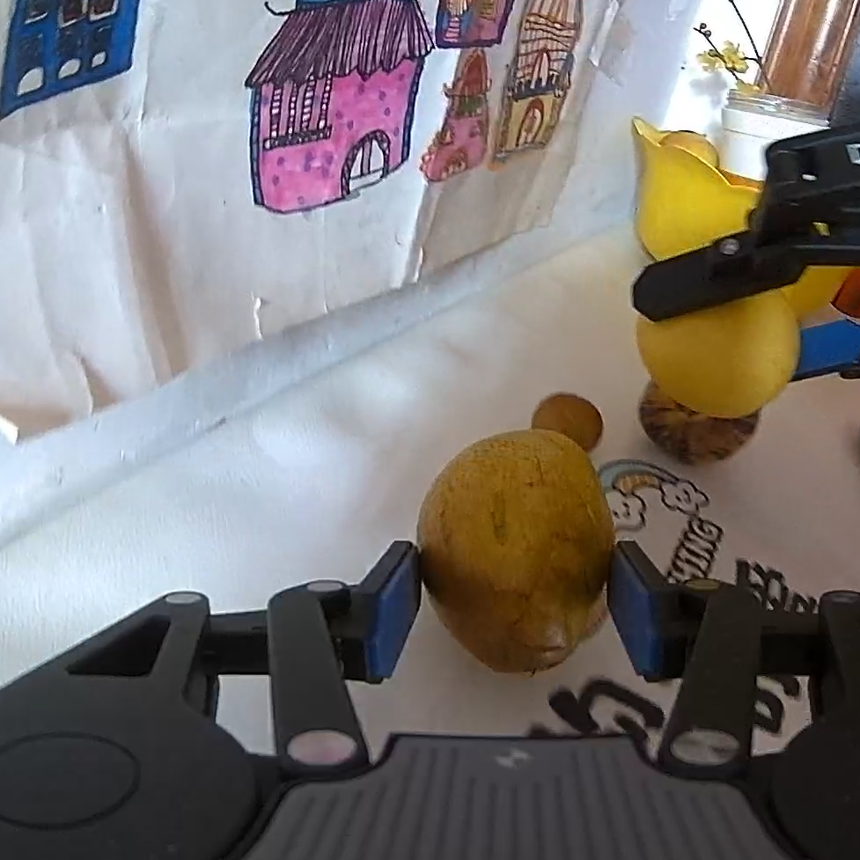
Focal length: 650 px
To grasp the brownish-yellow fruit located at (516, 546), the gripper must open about 4.1 centimeters.
